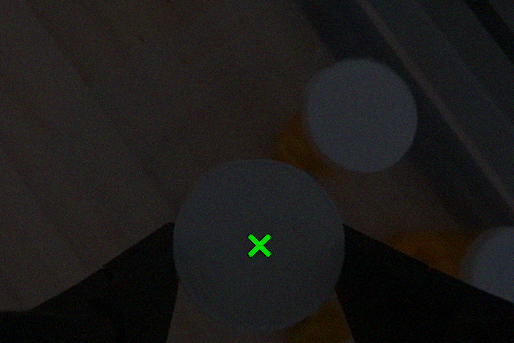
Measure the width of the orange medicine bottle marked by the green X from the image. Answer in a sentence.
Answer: The orange medicine bottle marked by the green X is approximately 4.4cm in width.
